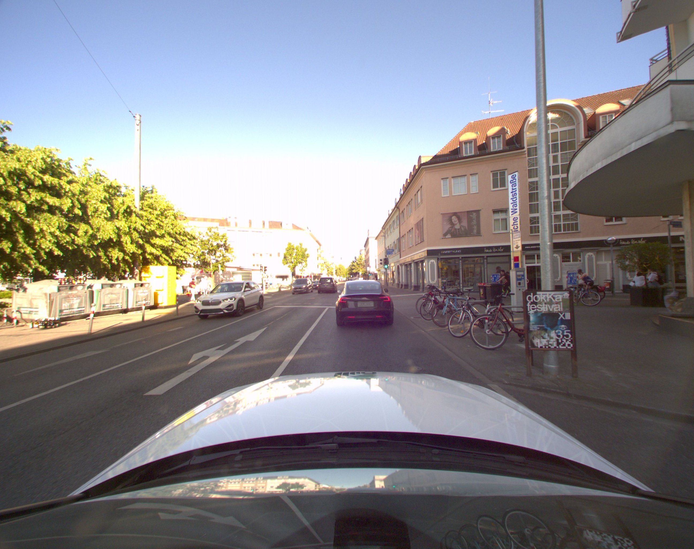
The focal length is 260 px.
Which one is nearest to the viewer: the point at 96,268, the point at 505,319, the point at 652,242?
the point at 505,319

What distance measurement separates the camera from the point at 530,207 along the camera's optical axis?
2014 cm

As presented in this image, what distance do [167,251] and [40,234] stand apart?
650cm

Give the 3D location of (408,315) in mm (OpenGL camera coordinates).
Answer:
(2197, -1635, -10073)

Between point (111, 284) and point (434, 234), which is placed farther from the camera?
point (434, 234)

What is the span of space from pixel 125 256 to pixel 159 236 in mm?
3310

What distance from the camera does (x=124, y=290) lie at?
12.4m

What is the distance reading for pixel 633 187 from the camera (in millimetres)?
6813

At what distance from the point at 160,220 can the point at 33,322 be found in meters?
8.92

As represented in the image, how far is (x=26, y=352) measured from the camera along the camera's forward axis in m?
6.21

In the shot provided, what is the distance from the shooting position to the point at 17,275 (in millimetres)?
10794

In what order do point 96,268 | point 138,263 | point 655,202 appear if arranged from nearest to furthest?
point 655,202, point 96,268, point 138,263

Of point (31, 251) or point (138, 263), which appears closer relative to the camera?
point (31, 251)

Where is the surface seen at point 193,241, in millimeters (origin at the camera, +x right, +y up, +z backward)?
(-10977, 2181, -18060)

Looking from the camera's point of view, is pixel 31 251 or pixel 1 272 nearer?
pixel 1 272

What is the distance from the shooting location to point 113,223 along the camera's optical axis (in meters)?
12.2

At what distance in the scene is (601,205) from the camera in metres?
8.58

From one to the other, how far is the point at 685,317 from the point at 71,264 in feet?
69.5

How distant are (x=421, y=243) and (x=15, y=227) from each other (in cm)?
2410

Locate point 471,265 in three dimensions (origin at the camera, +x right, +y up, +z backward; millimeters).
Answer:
(12168, 718, -26459)

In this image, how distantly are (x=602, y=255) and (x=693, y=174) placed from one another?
1648 cm

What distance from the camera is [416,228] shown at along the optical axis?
26.1 meters

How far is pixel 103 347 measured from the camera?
21.6 ft
